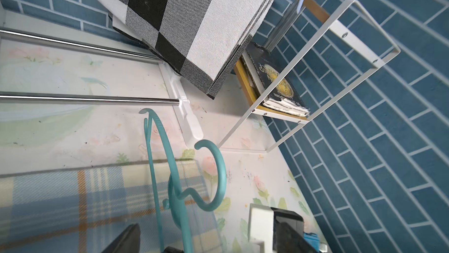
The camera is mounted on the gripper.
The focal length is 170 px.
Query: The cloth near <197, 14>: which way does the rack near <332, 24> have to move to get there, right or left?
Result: left
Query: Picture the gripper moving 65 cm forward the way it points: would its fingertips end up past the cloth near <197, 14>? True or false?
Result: true
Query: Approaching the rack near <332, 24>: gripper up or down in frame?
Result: up
